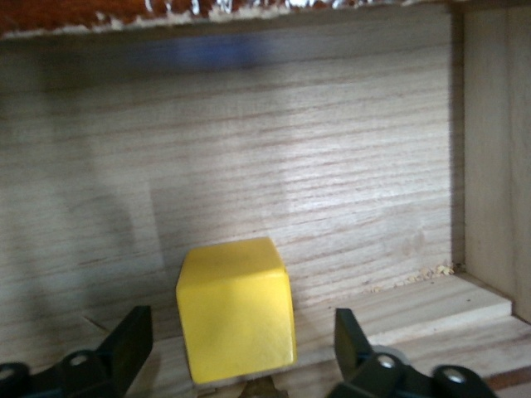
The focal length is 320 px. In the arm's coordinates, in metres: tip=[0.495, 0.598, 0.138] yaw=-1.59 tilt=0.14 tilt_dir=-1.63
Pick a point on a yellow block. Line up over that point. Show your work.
Yellow block: at (236, 308)
Going straight down, the gripper lands at: (246, 317)
Error right in the image ≈ -0.006 m
Error up in the image ≈ 0.015 m
Image right, in the arm's axes = (cos(yaw), sin(yaw)) = (cos(-1.59), sin(-1.59)) = (-0.019, -1.000)
Image up, in the arm's axes = (-sin(yaw), cos(yaw)) = (1.000, -0.019)
Move = error right × image right + error up × image up = -0.006 × (-0.019, -1.000) + 0.015 × (1.000, -0.019) = (0.015, 0.006) m
New position = tip + move = (0.495, 0.598) + (0.015, 0.006) = (0.510, 0.604) m
Distance to move = √(0.015² + 0.006²) = 0.016 m
Lined up before moving (within 0.02 m)? 0.016 < 0.02, so yes
